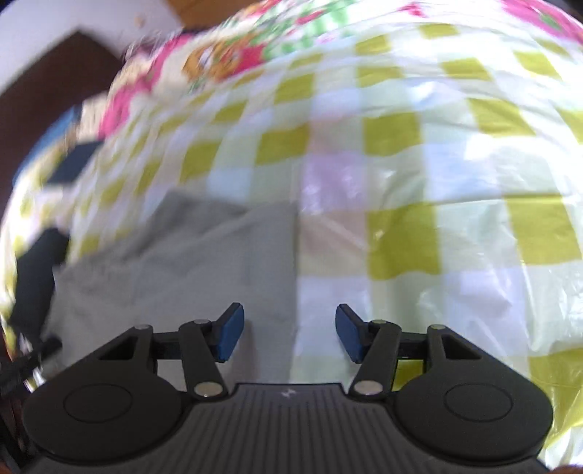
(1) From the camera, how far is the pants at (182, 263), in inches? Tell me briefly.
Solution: Seen from the camera, the pants at (182, 263) lies at a depth of 7.8 in.
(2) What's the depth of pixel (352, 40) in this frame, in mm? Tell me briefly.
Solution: Pixel (352, 40) has a depth from the camera of 325 mm.
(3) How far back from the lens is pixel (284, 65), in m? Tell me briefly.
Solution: Pixel (284, 65) sits 0.358 m from the camera.
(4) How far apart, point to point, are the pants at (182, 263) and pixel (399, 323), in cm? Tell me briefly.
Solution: Pixel (399, 323) lies at a distance from the pants at (182, 263) of about 15.9 cm.
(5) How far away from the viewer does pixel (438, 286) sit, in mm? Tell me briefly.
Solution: Pixel (438, 286) sits 136 mm from the camera.
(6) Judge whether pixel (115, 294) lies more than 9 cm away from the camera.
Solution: yes
